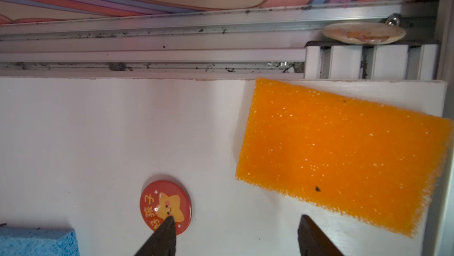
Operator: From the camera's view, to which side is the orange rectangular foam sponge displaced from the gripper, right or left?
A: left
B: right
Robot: B: right
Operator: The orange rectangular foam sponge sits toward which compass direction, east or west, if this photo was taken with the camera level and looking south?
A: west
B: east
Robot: A: west
